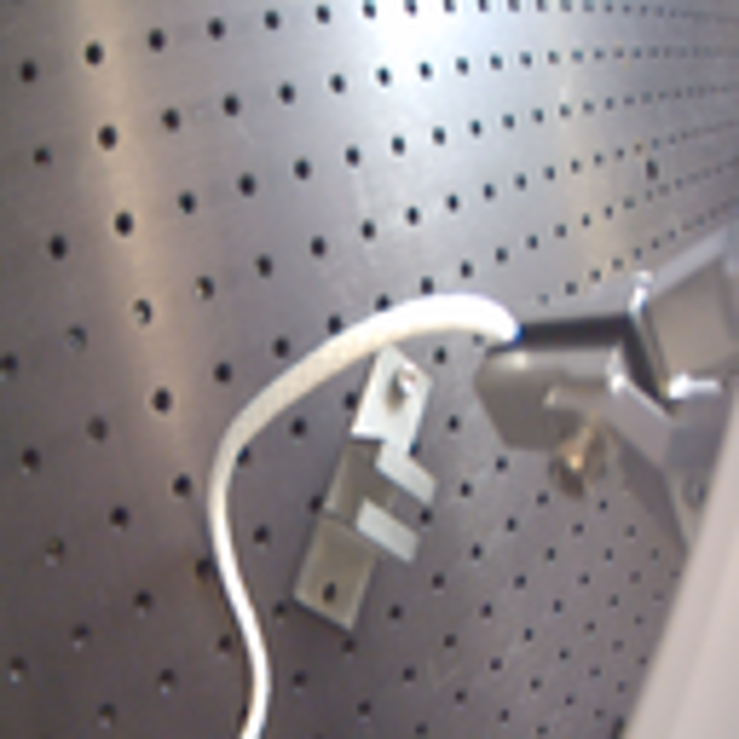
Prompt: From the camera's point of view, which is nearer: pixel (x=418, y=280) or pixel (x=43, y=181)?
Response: pixel (x=43, y=181)

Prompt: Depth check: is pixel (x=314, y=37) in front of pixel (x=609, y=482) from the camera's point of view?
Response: yes

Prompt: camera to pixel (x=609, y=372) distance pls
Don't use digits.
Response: one hundred five millimetres

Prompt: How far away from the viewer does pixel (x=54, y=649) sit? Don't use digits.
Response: one hundred eighty-five millimetres

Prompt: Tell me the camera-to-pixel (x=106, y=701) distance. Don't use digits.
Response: one hundred ninety-four millimetres

